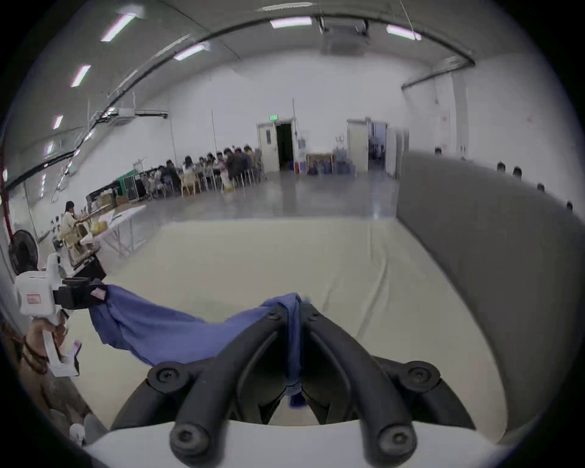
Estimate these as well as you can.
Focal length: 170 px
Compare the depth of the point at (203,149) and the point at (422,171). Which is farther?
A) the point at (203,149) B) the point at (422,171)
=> A)
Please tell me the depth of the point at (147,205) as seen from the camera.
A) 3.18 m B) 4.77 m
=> B)
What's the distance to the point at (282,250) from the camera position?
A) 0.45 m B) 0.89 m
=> B)
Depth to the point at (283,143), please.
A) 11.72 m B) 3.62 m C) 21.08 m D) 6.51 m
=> D)
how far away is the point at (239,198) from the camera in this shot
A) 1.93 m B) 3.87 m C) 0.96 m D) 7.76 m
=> B)
